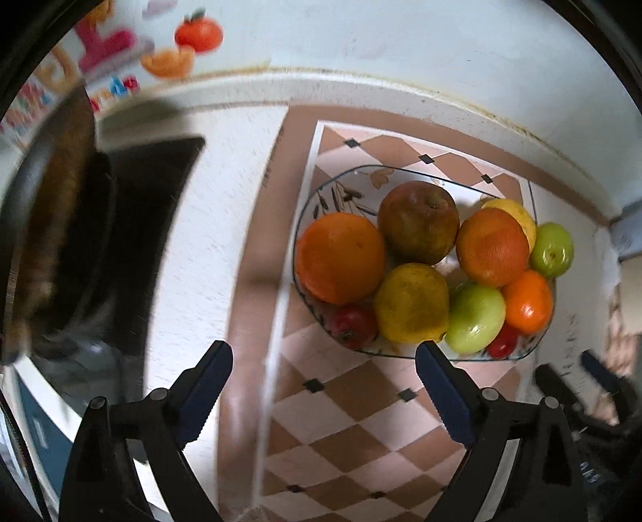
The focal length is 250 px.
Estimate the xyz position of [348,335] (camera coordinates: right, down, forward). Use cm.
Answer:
(1.6, 4.0, 15.5)

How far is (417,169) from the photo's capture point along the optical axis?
228 mm

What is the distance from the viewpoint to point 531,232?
0.151 meters

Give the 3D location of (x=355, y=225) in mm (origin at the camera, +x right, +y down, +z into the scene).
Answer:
(20, -30, 156)

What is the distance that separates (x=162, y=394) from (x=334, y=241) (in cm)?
12.2

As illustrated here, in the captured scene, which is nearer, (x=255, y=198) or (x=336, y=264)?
(x=336, y=264)

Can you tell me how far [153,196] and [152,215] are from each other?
24 millimetres

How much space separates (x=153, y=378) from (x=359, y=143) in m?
0.327

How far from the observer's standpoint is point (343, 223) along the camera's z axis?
15.5cm

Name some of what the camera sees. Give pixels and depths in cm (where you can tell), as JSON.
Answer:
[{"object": "glass bowl", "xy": [321, 189]}, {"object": "small red fruit", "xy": [353, 326], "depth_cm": 15.5}]

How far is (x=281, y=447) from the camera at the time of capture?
180mm

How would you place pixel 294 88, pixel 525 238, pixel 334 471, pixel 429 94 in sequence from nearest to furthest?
pixel 525 238 < pixel 334 471 < pixel 429 94 < pixel 294 88

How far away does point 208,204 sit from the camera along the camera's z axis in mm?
221

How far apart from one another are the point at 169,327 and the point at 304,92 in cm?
29.0

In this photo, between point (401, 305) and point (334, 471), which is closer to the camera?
point (401, 305)

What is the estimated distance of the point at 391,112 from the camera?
0.239m

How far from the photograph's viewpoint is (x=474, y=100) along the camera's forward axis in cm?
19.2

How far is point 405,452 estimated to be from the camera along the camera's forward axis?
0.582 feet
